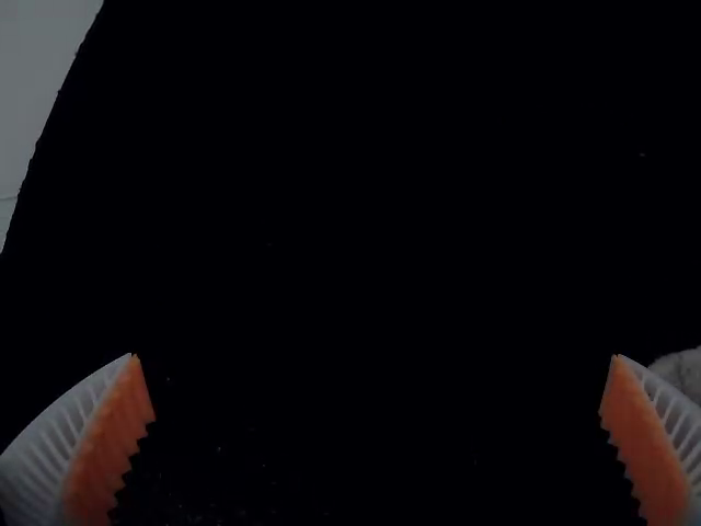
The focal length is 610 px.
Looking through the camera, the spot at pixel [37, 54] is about 0.350m away.
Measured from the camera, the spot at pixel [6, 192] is 0.293m away.
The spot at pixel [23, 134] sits 0.312m from the camera.
